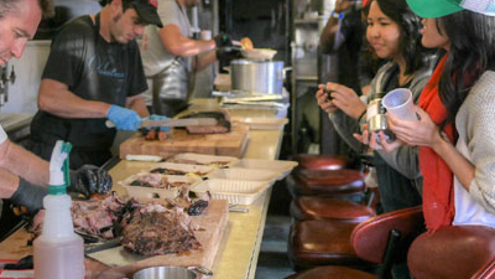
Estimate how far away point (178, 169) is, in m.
3.01
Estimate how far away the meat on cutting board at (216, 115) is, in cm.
380.4
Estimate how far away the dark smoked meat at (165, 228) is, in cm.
188.7
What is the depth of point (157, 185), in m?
2.56
